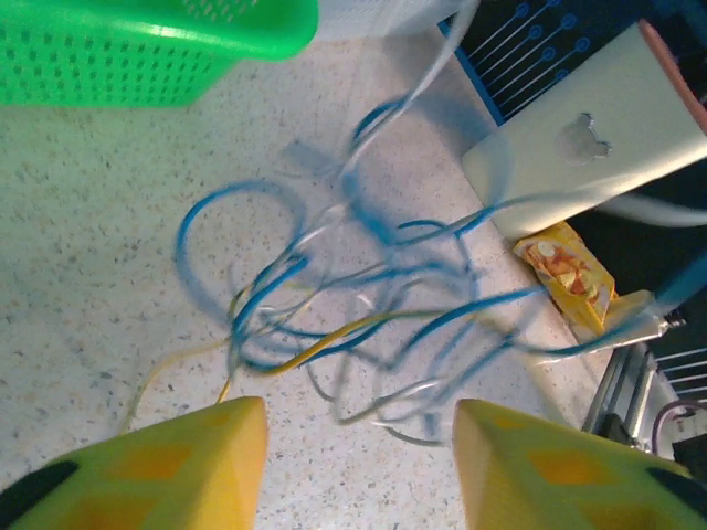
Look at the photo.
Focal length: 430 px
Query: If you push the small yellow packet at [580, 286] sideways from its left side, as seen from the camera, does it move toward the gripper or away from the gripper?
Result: away from the gripper
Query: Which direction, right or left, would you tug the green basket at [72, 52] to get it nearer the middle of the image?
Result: right
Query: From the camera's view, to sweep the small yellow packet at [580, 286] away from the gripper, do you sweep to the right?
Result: yes
